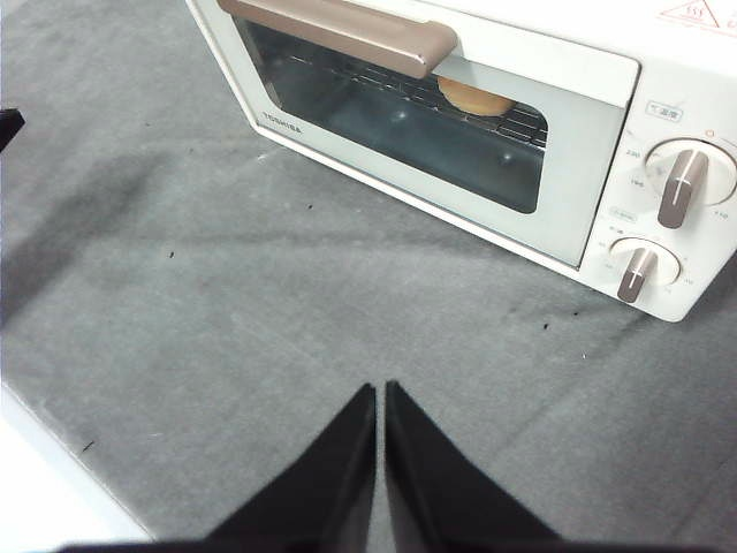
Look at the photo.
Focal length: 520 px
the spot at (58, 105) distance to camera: 22.9 inches.
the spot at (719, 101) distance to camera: 7.5 inches.
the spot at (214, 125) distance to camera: 20.6 inches.
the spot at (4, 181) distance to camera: 21.0 inches.
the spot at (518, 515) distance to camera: 2.8 inches.
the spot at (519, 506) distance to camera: 2.9 inches.
